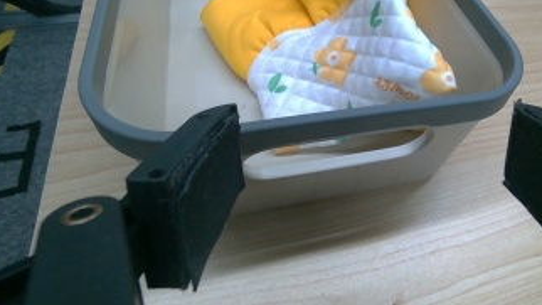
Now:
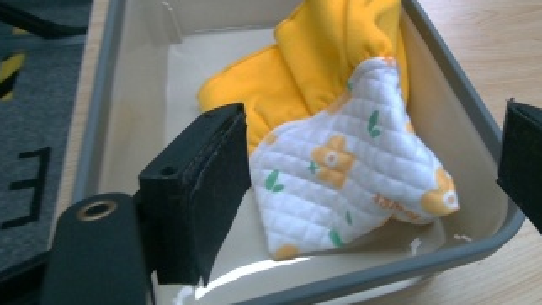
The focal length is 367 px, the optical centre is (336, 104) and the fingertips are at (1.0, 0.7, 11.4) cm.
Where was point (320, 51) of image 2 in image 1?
out of view
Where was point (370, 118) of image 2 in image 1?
[372, 12]
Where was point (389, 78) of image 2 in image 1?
out of view
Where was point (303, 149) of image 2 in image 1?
[306, 52]
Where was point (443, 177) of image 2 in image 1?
[442, 60]
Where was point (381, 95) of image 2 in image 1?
out of view
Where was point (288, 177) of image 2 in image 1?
[291, 80]
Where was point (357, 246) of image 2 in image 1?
[357, 146]
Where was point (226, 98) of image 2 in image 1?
[230, 15]
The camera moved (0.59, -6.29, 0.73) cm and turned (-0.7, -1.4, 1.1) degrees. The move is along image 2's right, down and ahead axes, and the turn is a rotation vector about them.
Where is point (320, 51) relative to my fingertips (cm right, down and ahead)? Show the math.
Same point in image 1: out of view, so can't triangulate
Depth by eye ≈ 24.1 cm
Right of the camera = (x − centre x) × depth / focal length = (320 − 336) × 24.1 / 367 = -1.1 cm
Down from the camera = (y − centre y) × depth / focal length = (51 − 104) × 24.1 / 367 = -3.5 cm
Offset = (right, down, depth) − fingertips = (-1.1, -3.5, 24.1) − (1.0, 0.7, 11.4) = (-2.1, -4.2, 12.7) cm
Would the fingertips close on that exact spot? no
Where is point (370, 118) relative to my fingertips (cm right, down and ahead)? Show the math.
Same point in image 1: (372, 12)
Lens distortion: small
Without the rotation = (372, 12) rotated by (0.7, 1.4, -1.1) degrees = (379, 6)
Shift in y = 6 − 118 = -112 px
Pixels from centre = 6 − 104 = -98 px
Depth = (focal length × move down − pixels from centre × move ahead) / shift = (367 × (-6.29) − (-98) × 0.73) / (-112) = (-2308.43 − (-71.54)) / (-112) = -2236.89 / (-112) = 20.0 cm
Right of the camera = (x − centre x) × depth / focal length = (370 − 336) × 20.0 / 367 = 1.9 cm
Down from the camera = (y − centre y) × depth / focal length = (118 − 104) × 20.0 / 367 = 0.8 cm
Offset = (right, down, depth) − fingertips = (1.9, 0.8, 20.0) − (1.0, 0.7, 11.4) = (0.9, 0.1, 8.6) cm
Would the fingertips close on that exact spot? no
